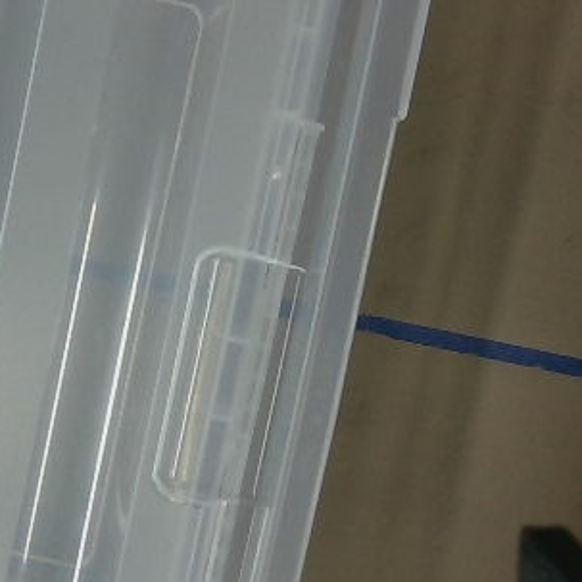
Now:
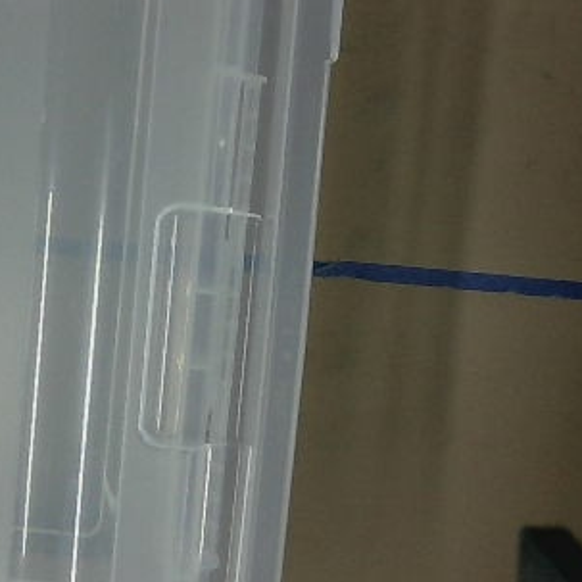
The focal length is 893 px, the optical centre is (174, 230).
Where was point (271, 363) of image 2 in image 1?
[305, 424]
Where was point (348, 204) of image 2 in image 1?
[384, 258]
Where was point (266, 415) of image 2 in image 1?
[293, 477]
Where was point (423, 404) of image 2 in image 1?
[436, 471]
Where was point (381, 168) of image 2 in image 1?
[421, 225]
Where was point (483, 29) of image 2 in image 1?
[540, 98]
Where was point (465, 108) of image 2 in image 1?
[514, 175]
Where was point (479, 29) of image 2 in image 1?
[536, 97]
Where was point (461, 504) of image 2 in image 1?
[463, 577]
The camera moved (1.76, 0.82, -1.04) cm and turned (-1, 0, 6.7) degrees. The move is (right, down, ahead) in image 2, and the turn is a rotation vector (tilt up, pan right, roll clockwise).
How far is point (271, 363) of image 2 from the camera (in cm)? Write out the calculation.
Same point in image 1: (305, 424)
Lens distortion: small
Corrected for the turn = (305, 424) rotated by (1, 0, -6.7) degrees = (325, 391)
Disparity in x = 325 - 271 = 54 px
Pixels from centre = 325 - 174 = 151 px
Depth = (focal length * move right - pixels from centre * move ahead) / disparity = (893 * 1.76 - 151 * (-1.04)) / 54 = (1571.68 - (-157.04)) / 54 = 1728.72 / 54 = 32.0 cm
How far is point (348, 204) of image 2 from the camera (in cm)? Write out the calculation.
Same point in image 1: (384, 258)
Lens distortion: small
Corrected for the turn = (384, 258) rotated by (1, 0, -6.7) degrees = (385, 218)
Disparity in x = 385 - 348 = 37 px
Pixels from centre = 385 - 174 = 211 px
Depth = (focal length * move right - pixels from centre * move ahead) / disparity = (893 * 1.76 - 211 * (-1.04)) / 37 = (1571.68 - (-219.44)) / 37 = 1791.12 / 37 = 48.4 cm
